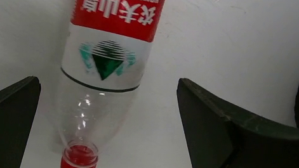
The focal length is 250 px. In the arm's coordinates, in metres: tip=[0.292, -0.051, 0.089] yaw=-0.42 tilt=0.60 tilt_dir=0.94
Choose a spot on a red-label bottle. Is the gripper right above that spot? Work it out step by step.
Red-label bottle: at (120, 14)
Where the gripper would land: (103, 70)
Error right in the image ≈ 0.011 m
Error up in the image ≈ 0.039 m
Image right, in the arm's axes = (cos(yaw), sin(yaw)) = (cos(-0.42), sin(-0.42)) = (0.913, -0.408)
Image up, in the arm's axes = (-sin(yaw), cos(yaw)) = (0.408, 0.913)
Move = error right · image right + error up · image up = 0.011 · (0.913, -0.408) + 0.039 · (0.408, 0.913) = (0.026, 0.031) m
New position = tip + move = (0.292, -0.051) + (0.026, 0.031) = (0.318, -0.020) m
Distance to move = √(0.026² + 0.031²) = 0.040 m
Lined up (within 0.02 m)? 0.040 ≥ 0.02, so no
